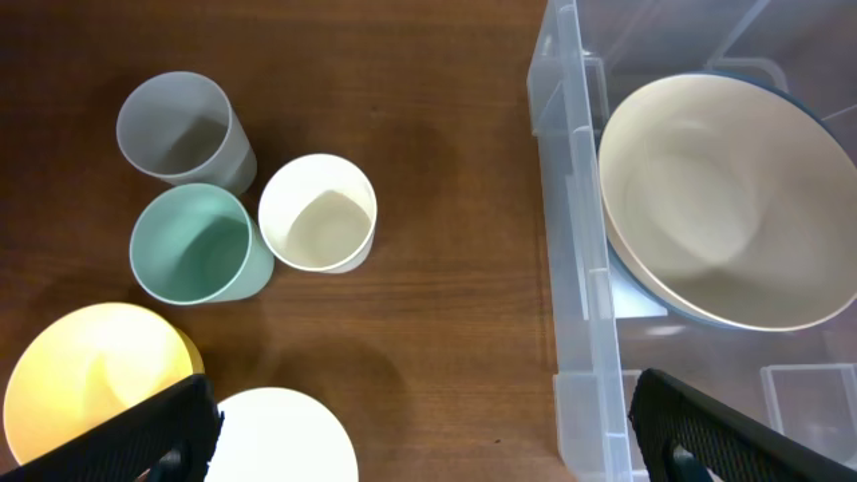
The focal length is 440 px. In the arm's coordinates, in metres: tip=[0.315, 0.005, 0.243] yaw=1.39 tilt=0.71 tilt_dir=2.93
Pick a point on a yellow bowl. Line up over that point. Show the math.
Yellow bowl: pixel (111, 354)
Going straight down, the gripper lands at: (419, 365)
Gap right in the picture: about -0.235 m
Gap up in the picture: about 0.005 m
Picture right, in the arm's axes = (cos(yaw), sin(yaw)) = (cos(1.39), sin(1.39)) = (0.180, 0.984)
Picture up, in the arm's axes = (-sin(yaw), cos(yaw)) = (-0.984, 0.180)
Move = gap right * picture right + gap up * picture up = -0.235 * (0.180, 0.984) + 0.005 * (-0.984, 0.180) = (-0.047, -0.230) m
New position = tip + move = (0.315, 0.005) + (-0.047, -0.230) = (0.268, -0.225) m
Length of the move = sqrt((-0.047)^2 + (-0.230)^2) = 0.235 m
Lined up before moving (within 0.02 m)? 0.235 >= 0.02, so no
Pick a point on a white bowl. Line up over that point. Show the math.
White bowl: pixel (730, 173)
Going straight down, the gripper lands at: (419, 365)
Gap right in the picture: about 0.255 m
Gap up in the picture: about 0.157 m
Picture right, in the arm's axes = (cos(yaw), sin(yaw)) = (cos(1.39), sin(1.39)) = (0.180, 0.984)
Picture up, in the arm's axes = (-sin(yaw), cos(yaw)) = (-0.984, 0.180)
Move = gap right * picture right + gap up * picture up = 0.255 * (0.180, 0.984) + 0.157 * (-0.984, 0.180) = (-0.109, 0.279) m
New position = tip + move = (0.315, 0.005) + (-0.109, 0.279) = (0.206, 0.284) m
Length of the move = sqrt((-0.109)^2 + 0.279^2) = 0.300 m
Lined up before moving (within 0.02 m)? 0.300 >= 0.02, so no
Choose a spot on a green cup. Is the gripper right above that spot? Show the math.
Green cup: pixel (201, 255)
Going straight down, the gripper lands at: (419, 365)
Gap right in the picture: about -0.172 m
Gap up in the picture: about 0.081 m
Picture right, in the arm's axes = (cos(yaw), sin(yaw)) = (cos(1.39), sin(1.39)) = (0.180, 0.984)
Picture up, in the arm's axes = (-sin(yaw), cos(yaw)) = (-0.984, 0.180)
Move = gap right * picture right + gap up * picture up = -0.172 * (0.180, 0.984) + 0.081 * (-0.984, 0.180) = (-0.111, -0.155) m
New position = tip + move = (0.315, 0.005) + (-0.111, -0.155) = (0.204, -0.150) m
Length of the move = sqrt((-0.111)^2 + (-0.155)^2) = 0.191 m
Lined up (within 0.02 m)? 0.191 >= 0.02, so no
